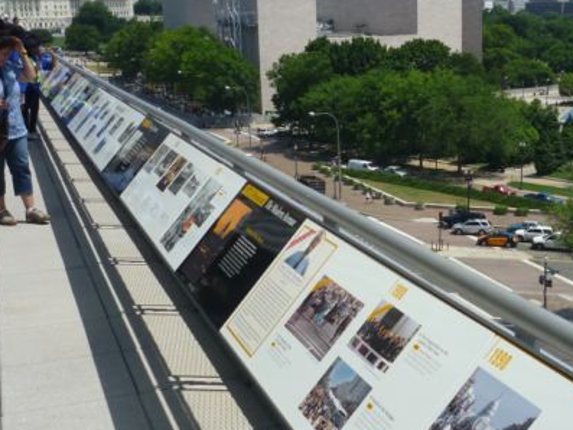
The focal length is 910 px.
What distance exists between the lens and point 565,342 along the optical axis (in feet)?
6.84

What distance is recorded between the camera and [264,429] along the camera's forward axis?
11.8ft

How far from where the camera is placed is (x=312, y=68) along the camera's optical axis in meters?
78.5

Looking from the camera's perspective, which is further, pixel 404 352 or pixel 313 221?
pixel 313 221

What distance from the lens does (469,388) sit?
2292 mm

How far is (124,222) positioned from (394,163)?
216 ft

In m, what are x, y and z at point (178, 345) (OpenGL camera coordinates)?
(-0.54, -0.65, -4.57)

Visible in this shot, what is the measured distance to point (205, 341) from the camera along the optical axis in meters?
4.59

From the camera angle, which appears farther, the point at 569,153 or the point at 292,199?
the point at 569,153

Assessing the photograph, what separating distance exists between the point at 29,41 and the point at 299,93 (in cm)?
6656

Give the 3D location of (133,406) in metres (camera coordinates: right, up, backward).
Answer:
(-0.65, -0.82, -3.93)

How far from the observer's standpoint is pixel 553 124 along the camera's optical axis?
7393 cm

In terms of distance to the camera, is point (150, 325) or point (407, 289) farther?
point (150, 325)

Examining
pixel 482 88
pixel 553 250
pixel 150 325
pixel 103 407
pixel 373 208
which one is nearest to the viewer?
pixel 103 407

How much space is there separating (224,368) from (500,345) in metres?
2.16

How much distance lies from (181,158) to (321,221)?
101 inches

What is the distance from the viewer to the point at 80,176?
380 inches

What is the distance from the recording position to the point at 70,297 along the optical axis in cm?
552

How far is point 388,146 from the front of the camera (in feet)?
227

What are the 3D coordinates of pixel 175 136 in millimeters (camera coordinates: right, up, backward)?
(-789, 561, -6590)

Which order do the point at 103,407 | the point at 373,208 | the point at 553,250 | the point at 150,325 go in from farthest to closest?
the point at 373,208
the point at 553,250
the point at 150,325
the point at 103,407

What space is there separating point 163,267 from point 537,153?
67.7m

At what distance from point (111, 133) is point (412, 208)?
46.1 meters
